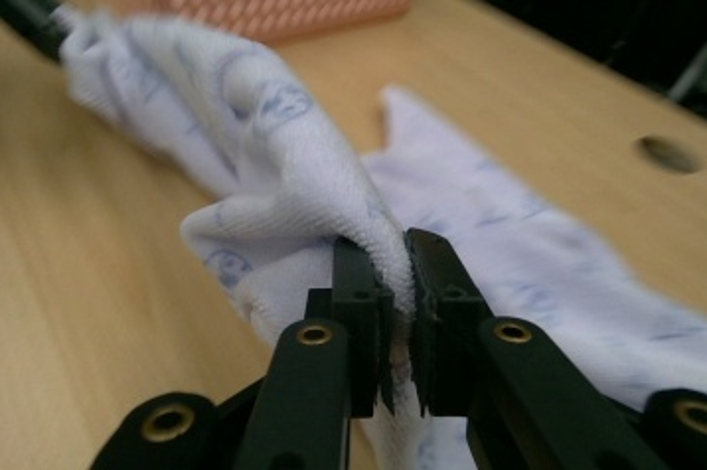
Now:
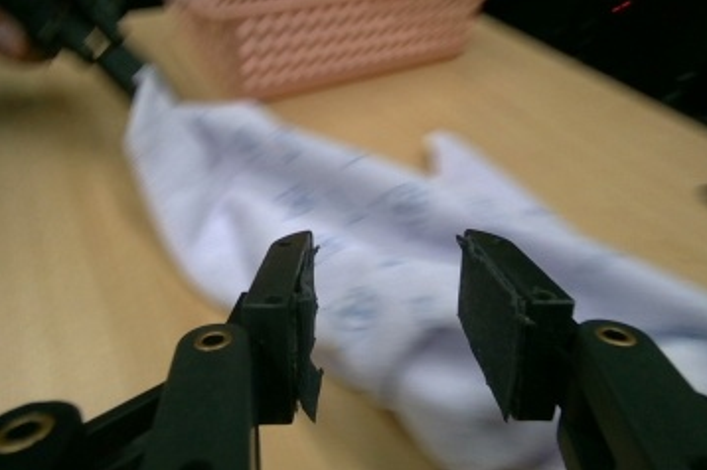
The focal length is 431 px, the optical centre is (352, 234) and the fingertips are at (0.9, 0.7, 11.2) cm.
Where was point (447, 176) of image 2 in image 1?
[399, 133]
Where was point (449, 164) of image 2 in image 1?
[402, 120]
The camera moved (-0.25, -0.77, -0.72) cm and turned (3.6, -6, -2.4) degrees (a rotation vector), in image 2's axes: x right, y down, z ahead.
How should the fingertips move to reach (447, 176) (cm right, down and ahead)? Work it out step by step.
In image 1: (399, 133)
Lens distortion: small, but the parallax is too slight for a reliable depth
Depth by eye ≈ 31.6 cm
Right of the camera = (x - centre x) × depth / focal length = (447 - 352) × 31.6 / 431 = 7.0 cm
Down from the camera = (y - centre y) × depth / focal length = (176 - 234) × 31.6 / 431 = -4.3 cm
Offset = (right, down, depth) - fingertips = (7.0, -4.3, 31.6) - (0.9, 0.7, 11.2) = (6.1, -5.0, 20.4) cm
If I closed now, would that point be between the fingertips? no
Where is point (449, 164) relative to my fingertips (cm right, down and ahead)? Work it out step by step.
In image 1: (402, 120)
Lens distortion: small, but the parallax is too slight for a reliable depth
Depth by eye ≈ 32.4 cm
Right of the camera = (x - centre x) × depth / focal length = (449 - 352) × 32.4 / 431 = 7.3 cm
Down from the camera = (y - centre y) × depth / focal length = (164 - 234) × 32.4 / 431 = -5.3 cm
Offset = (right, down, depth) - fingertips = (7.3, -5.3, 32.4) - (0.9, 0.7, 11.2) = (6.4, -6.0, 21.2) cm
If I closed now, would that point be between the fingertips? no
